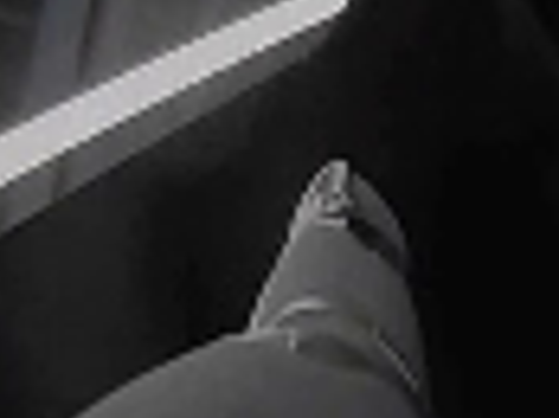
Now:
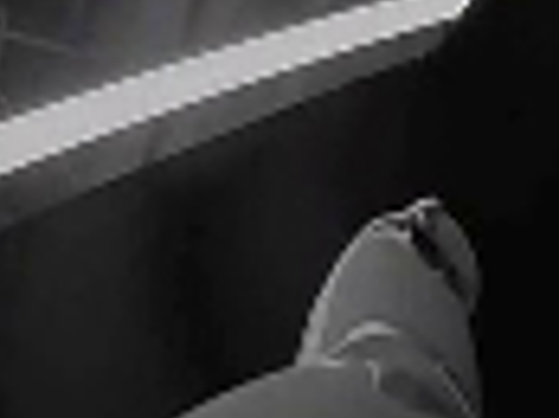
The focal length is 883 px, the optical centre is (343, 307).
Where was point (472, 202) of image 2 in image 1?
[380, 175]
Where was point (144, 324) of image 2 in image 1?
[57, 360]
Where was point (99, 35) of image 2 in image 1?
out of view
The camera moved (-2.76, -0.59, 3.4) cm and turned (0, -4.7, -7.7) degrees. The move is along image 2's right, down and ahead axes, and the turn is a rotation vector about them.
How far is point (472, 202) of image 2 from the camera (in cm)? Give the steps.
In image 1: (380, 175)
Lens distortion: too large to triangulate
Depth ~ 114.6 cm
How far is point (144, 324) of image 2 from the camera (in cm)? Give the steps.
In image 1: (57, 360)
Lens distortion: too large to triangulate
Depth ~ 97.4 cm
